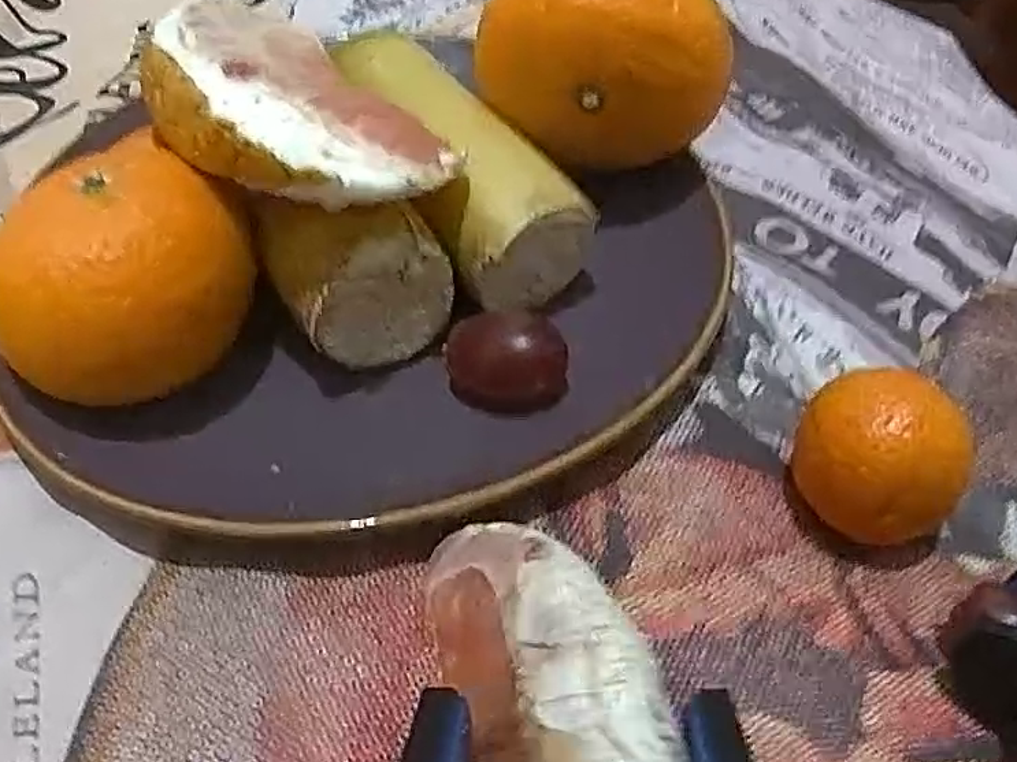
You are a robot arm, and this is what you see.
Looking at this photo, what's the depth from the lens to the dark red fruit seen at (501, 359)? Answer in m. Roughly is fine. 0.17
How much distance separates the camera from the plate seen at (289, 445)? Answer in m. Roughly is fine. 0.17
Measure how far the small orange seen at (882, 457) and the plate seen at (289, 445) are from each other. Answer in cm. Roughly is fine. 12
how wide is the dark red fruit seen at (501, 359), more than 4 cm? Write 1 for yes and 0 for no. 0
